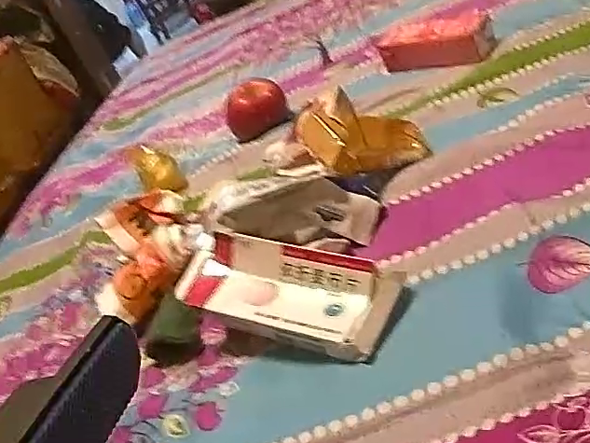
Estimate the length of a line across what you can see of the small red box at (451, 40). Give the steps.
Real span: about 13.8 cm
Opposite edges: (378, 51), (492, 34)
Span in the image = sqrt((492 - 378)^2 + (51 - 34)^2) = 115 px
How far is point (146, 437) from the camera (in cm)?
31.0
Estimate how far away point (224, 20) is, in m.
1.425
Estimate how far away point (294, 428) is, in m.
0.281
